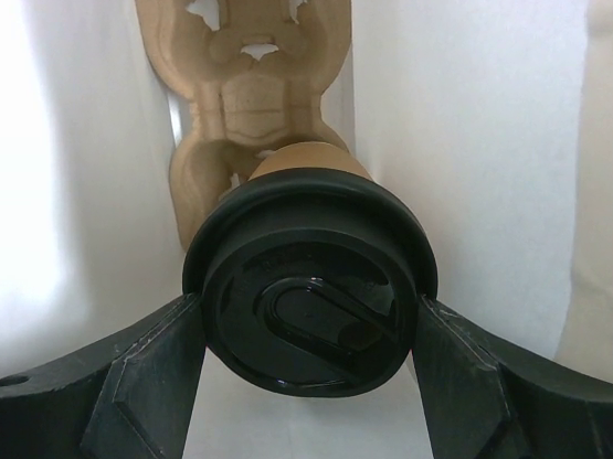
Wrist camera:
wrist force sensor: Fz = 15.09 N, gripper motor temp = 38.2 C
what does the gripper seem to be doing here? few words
gripping or handling a lidded cup
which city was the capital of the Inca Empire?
Cusco was the capital of the Inca Empire.
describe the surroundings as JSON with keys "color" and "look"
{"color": "white", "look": "plain smooth surfaces"}
does the takeout coffee at (309,284) sit further than 20 cm away from the lens
Reply YES or NO.
NO
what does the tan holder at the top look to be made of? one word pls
Cardboard
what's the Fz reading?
15.09 N
